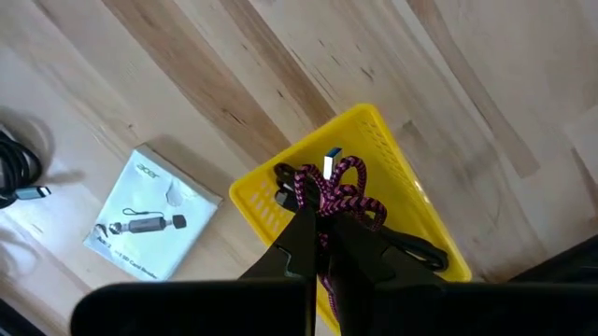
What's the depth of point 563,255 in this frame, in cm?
approximately 26.6 cm

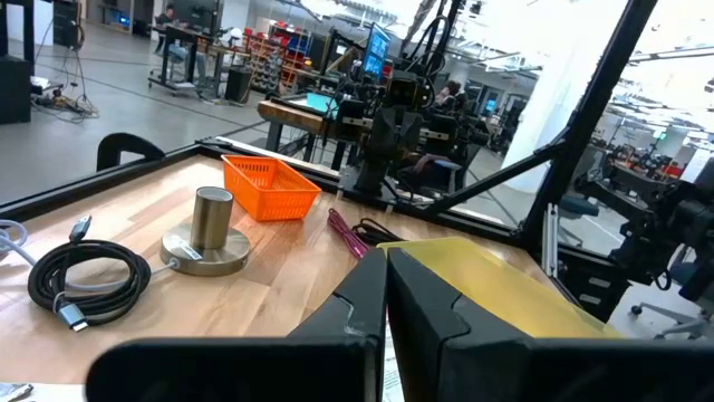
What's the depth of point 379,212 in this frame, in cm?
approximately 74.1 cm

